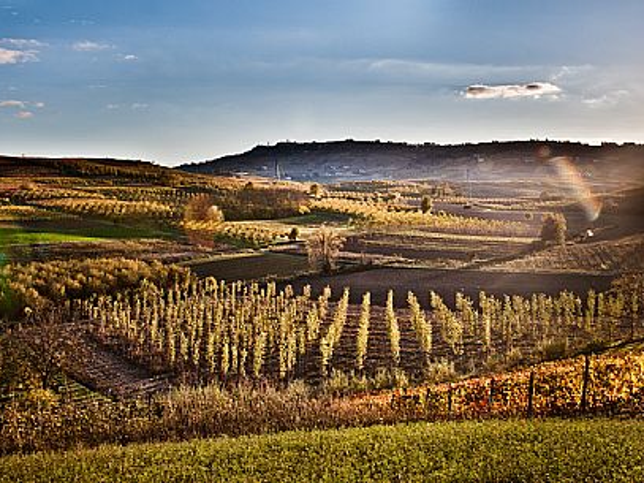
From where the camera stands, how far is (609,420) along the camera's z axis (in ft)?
63.8

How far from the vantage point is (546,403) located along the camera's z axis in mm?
23237

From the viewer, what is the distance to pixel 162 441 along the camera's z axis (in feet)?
70.7

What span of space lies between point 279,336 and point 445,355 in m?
9.40

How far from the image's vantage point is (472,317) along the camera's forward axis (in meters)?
48.0

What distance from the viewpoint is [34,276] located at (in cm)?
6010

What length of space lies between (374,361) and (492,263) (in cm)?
4041

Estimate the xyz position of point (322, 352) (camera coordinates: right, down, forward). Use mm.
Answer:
(27, 5372, 40176)

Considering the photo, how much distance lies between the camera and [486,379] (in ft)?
99.4

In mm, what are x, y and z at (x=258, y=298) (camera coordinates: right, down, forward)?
(-4023, 3670, 53698)

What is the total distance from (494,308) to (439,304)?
3700mm

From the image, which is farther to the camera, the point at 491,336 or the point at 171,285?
the point at 171,285

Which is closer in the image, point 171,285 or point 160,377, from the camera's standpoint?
point 160,377

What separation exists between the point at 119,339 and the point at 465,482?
33.9 metres

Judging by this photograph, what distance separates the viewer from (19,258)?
2804 inches

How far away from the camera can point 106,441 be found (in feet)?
72.2

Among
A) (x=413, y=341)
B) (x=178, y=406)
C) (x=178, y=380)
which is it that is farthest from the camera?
(x=413, y=341)

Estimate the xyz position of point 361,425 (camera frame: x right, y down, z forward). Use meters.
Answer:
(1.06, 4.89, 21.97)

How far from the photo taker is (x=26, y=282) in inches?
2256

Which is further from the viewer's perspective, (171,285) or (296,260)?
(296,260)

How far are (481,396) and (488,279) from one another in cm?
4220

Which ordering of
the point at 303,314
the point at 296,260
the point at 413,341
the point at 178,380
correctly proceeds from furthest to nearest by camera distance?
1. the point at 296,260
2. the point at 303,314
3. the point at 413,341
4. the point at 178,380

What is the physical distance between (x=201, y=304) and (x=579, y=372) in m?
28.5
